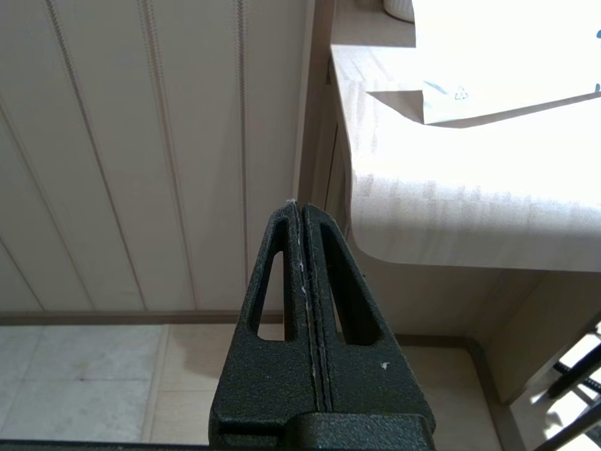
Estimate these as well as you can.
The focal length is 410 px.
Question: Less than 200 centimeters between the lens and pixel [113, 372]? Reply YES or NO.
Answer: YES

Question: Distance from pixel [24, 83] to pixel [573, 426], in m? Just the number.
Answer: 1.119

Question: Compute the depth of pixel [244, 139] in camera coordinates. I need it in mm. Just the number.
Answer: 691

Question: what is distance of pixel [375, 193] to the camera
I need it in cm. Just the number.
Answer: 25.7

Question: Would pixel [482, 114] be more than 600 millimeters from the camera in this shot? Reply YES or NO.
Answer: NO

